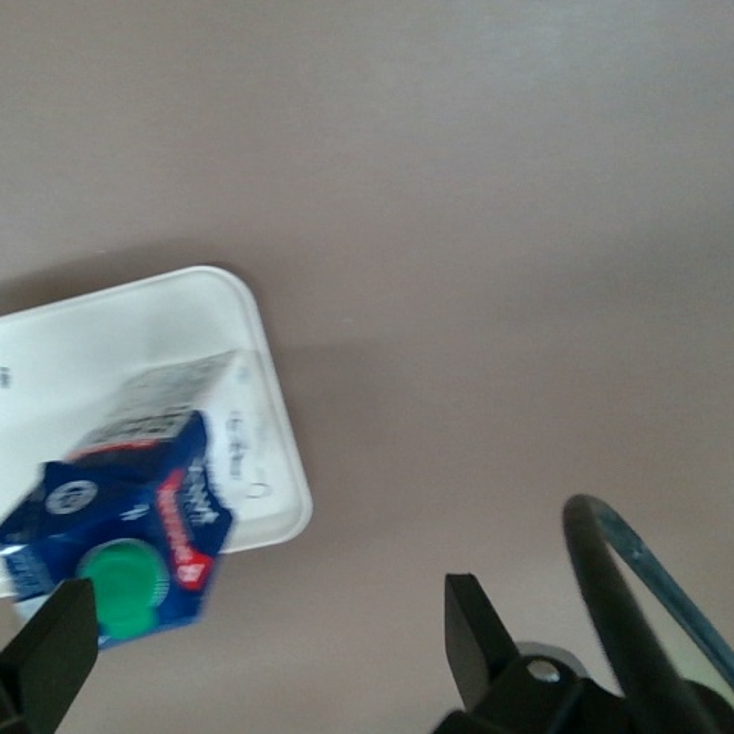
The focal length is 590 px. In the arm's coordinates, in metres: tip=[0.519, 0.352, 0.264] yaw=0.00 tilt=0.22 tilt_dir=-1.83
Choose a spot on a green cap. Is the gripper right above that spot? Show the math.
Green cap: at (127, 572)
Spot straight below the gripper: (311, 331)
Error right in the image ≈ -0.063 m
Error up in the image ≈ -0.038 m
Image right, in the arm's axes = (cos(yaw), sin(yaw)) = (cos(0.00), sin(0.00)) = (1.000, 0.000)
Image up, in the arm's axes = (-sin(yaw), cos(yaw)) = (0.000, 1.000)
Move = error right × image right + error up × image up = -0.063 × (1.000, 0.000) + (-0.038) × (0.000, 1.000) = (-0.063, -0.038) m
Target = tip + move = (0.519, 0.352) + (-0.063, -0.038) = (0.456, 0.314) m
Length of the move = √((-0.063)² + (-0.038)²) = 0.074 m
Lined up (within 0.02 m)? 0.074 ≥ 0.02, so no
